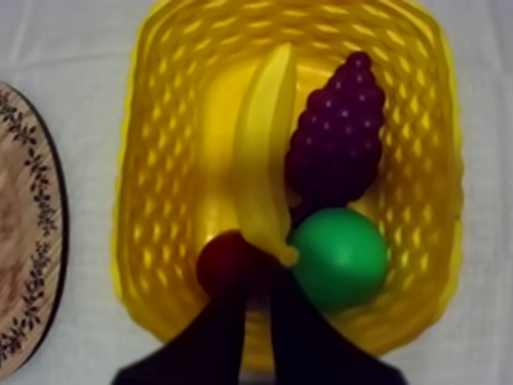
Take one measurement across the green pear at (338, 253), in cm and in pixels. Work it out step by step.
Actual span ≈ 6.3 cm
Opposite edges: (324, 210), (356, 305)
Span in the image = √((356 - 324)² + (305 - 210)²) = 100 px
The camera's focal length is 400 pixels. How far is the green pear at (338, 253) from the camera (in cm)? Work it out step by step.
Depth = focal length · actual span / span in the image = 400 · 6.3 / 100 = 25.2 cm
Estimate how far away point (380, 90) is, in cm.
26.4
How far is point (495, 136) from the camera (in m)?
0.30
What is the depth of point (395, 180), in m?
0.27
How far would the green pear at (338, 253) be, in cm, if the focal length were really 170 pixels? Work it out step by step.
Depth = focal length · actual span / span in the image = 170 · 6.3 / 100 = 10.7 cm
